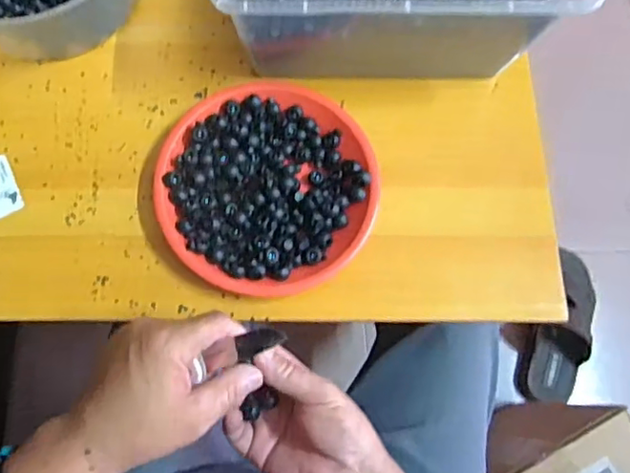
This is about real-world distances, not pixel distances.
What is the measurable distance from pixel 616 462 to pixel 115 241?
569mm

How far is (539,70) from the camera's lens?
3.899 ft

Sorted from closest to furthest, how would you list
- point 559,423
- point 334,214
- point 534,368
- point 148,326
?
point 148,326, point 334,214, point 559,423, point 534,368

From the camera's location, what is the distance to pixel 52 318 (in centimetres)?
50.0

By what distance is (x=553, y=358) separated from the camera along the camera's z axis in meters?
0.962

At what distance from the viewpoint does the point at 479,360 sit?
25.21 inches

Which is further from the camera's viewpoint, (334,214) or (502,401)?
(502,401)

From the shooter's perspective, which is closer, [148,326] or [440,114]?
[148,326]

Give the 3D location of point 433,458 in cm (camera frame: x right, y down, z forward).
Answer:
(11.4, 21.6, 60.3)

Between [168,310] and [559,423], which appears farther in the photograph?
[559,423]

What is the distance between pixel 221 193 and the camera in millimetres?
515

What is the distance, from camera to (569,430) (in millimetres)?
712

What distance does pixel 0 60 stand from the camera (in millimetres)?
552

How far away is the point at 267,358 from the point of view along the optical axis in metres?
0.422

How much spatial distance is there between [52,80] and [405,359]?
460 mm

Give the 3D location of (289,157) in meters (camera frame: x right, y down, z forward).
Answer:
(-0.024, -0.074, 0.533)

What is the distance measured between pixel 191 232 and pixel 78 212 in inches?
4.53

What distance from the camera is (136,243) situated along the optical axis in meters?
0.521

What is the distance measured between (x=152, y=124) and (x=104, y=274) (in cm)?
15.0

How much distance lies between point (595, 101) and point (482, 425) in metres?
0.771

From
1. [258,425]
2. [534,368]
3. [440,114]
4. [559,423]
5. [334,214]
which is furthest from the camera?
[534,368]

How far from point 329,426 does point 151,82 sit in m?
0.360

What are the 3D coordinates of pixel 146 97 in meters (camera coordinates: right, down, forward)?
(-0.167, -0.136, 0.554)
